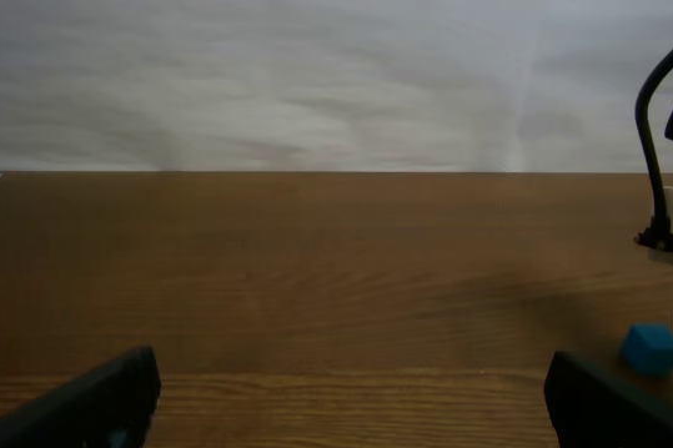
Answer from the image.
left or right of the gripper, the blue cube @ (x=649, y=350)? right
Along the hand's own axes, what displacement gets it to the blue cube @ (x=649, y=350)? right 215 mm, down 142 mm, forward 169 mm
